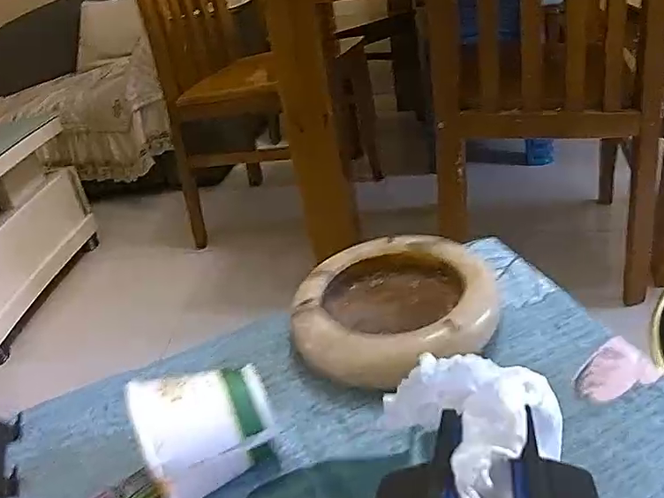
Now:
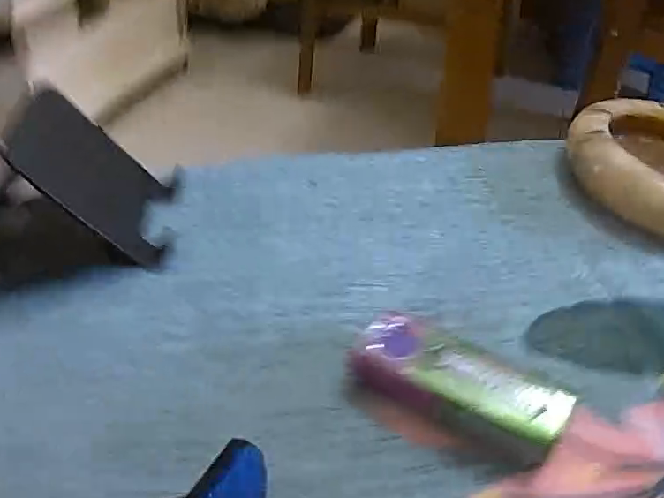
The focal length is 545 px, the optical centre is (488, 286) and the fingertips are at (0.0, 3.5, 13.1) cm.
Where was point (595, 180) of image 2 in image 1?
[307, 353]
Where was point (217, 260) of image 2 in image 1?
[47, 484]
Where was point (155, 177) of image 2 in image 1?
[7, 426]
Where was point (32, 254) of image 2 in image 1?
out of view
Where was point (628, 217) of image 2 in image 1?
[337, 378]
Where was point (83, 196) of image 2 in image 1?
out of view
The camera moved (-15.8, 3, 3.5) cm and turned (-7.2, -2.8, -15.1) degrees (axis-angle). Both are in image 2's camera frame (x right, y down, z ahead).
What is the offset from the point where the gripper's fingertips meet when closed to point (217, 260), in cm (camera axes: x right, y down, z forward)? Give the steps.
In image 1: (47, 484)
Lens distortion: too large to triangulate
Estimated depth: about 22.7 cm
Right of the camera: about -12.4 cm
Down from the camera: about -1.2 cm
Offset = (right, down, depth) - fingertips = (-12.4, -1.2, 22.7) - (0.0, 3.5, 13.1) = (-12.4, -4.7, 9.6) cm
Is that point where the fingertips would close? no
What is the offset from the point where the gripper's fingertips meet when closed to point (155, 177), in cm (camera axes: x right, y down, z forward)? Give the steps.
In image 1: (7, 426)
Lens distortion: too large to triangulate
Estimated depth: about 24.6 cm
Right of the camera: about -17.6 cm
Down from the camera: about -5.8 cm
Offset = (right, down, depth) - fingertips = (-17.6, -5.8, 24.6) - (0.0, 3.5, 13.1) = (-17.6, -9.3, 11.5) cm
Is that point where the fingertips would close? no
